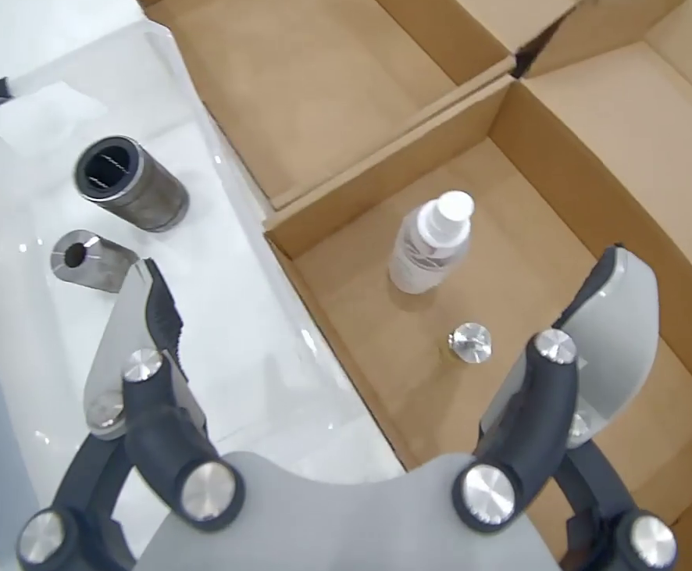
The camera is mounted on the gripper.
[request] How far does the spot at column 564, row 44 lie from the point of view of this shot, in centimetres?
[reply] About 23.2 centimetres.
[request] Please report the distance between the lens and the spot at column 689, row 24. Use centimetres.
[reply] Its depth is about 28.2 centimetres.
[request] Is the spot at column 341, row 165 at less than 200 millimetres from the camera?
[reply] No.
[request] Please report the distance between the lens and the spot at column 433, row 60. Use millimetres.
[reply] Around 321 millimetres.
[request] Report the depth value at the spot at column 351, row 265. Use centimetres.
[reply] Close to 29.6 centimetres.
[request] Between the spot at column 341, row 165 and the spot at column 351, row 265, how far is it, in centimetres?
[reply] roughly 8.3 centimetres
